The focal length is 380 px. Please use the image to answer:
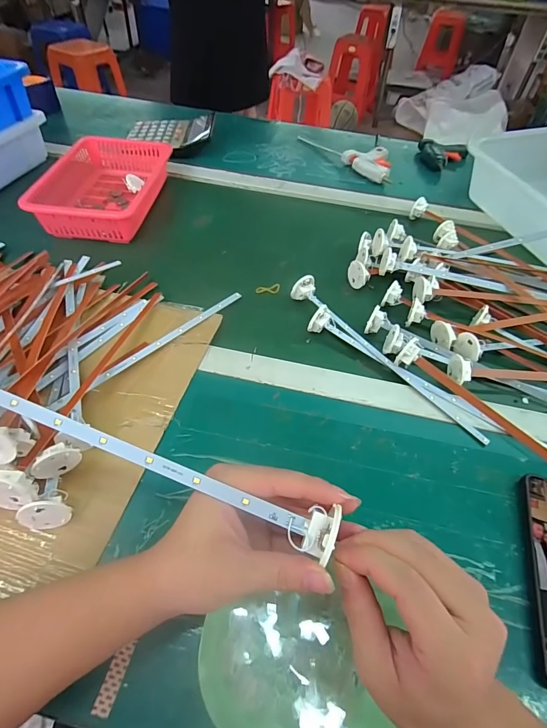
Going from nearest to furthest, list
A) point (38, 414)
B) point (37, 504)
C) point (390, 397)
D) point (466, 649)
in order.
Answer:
1. point (466, 649)
2. point (38, 414)
3. point (37, 504)
4. point (390, 397)

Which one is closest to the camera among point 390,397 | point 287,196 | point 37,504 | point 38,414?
point 38,414

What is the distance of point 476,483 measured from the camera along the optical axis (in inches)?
14.51

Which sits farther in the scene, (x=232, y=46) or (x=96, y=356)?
(x=232, y=46)

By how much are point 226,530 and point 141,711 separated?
16.2cm

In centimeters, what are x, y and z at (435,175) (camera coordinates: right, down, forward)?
(35.7, -41.6, 83.2)

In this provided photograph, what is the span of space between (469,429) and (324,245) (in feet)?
1.224

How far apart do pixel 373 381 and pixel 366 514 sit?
0.501 ft

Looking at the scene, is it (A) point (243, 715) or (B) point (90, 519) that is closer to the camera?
(A) point (243, 715)

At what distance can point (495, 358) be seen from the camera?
18.65 inches

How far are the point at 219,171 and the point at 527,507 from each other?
738 mm

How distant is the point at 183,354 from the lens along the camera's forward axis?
1.457 feet

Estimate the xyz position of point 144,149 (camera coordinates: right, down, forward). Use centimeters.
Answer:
(-24.7, -41.1, 72.1)

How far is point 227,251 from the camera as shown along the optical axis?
603mm

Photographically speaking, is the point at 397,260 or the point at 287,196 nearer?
the point at 397,260

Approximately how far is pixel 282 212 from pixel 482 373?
0.432 m

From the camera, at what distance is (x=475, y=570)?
0.321m

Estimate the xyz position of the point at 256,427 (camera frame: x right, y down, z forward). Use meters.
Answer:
(-0.018, 0.066, 0.393)

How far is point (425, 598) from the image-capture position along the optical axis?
0.621ft

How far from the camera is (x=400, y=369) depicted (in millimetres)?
449

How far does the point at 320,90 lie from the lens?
2323mm

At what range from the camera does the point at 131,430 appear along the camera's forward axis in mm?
380

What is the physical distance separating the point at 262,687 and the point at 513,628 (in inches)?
7.85
